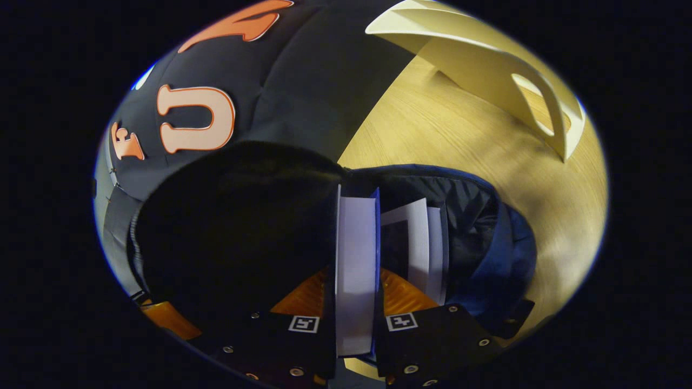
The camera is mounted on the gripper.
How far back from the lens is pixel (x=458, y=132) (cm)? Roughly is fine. 19 cm
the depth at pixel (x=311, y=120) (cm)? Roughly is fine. 44 cm
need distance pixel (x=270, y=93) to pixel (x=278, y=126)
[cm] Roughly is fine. 12 cm
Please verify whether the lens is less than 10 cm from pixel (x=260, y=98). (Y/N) N
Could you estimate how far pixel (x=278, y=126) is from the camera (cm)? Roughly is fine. 43 cm
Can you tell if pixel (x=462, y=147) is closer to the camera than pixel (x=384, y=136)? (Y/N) Y
